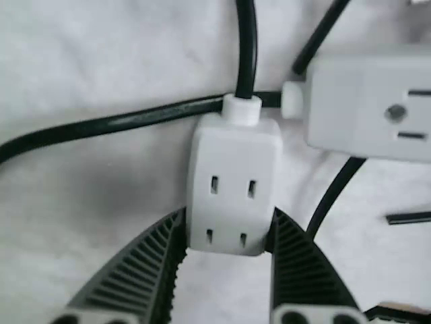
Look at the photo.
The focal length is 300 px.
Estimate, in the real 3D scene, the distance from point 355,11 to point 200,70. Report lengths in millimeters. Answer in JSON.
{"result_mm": 53}
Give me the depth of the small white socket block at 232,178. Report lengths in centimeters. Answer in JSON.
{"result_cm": 10.7}
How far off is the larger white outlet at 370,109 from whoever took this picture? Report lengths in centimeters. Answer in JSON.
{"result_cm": 9.0}
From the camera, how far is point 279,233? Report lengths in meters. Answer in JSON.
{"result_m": 0.108}
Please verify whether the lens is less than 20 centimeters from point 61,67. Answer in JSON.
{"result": true}
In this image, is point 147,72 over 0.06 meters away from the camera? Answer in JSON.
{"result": true}
